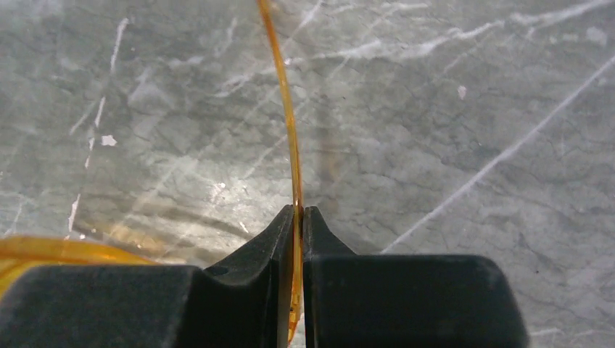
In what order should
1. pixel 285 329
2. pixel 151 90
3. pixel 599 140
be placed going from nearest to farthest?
pixel 285 329 → pixel 599 140 → pixel 151 90

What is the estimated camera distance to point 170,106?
0.158 metres

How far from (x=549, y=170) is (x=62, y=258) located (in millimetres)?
254

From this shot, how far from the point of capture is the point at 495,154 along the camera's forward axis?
5.53 inches

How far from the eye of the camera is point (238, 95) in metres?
0.152

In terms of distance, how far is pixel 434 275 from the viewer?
32mm

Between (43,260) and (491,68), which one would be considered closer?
(491,68)

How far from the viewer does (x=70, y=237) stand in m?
0.181

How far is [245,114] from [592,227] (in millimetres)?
168

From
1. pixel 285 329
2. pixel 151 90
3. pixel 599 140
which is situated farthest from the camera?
pixel 151 90

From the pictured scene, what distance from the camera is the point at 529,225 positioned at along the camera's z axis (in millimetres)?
144

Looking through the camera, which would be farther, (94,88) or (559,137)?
(94,88)

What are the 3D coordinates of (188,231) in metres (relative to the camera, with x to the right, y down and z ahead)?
(-0.067, 0.032, 0.170)

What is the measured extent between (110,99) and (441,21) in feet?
0.540

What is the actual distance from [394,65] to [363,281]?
4.98 inches

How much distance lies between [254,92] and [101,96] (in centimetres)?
8.3

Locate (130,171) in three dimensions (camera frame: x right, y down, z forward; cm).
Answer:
(-9.8, -0.1, 16.8)

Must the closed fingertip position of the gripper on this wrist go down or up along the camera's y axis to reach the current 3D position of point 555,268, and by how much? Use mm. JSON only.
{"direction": "down", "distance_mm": 26}

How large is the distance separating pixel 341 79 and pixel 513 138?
3.18 inches

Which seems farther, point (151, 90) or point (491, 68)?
point (151, 90)

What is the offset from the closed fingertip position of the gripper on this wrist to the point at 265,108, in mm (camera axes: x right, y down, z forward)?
(-17, -50, 2)

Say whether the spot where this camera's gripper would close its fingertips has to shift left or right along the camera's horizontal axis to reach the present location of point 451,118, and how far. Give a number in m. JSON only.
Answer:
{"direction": "right", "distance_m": 0.068}

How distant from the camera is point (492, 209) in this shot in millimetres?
145

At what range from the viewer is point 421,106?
0.141 meters

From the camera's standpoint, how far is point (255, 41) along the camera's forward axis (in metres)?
0.146

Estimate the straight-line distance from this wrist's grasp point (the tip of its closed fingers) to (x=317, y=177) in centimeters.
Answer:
1.8

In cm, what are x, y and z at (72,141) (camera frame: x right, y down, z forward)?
(-13.1, -1.7, 17.0)
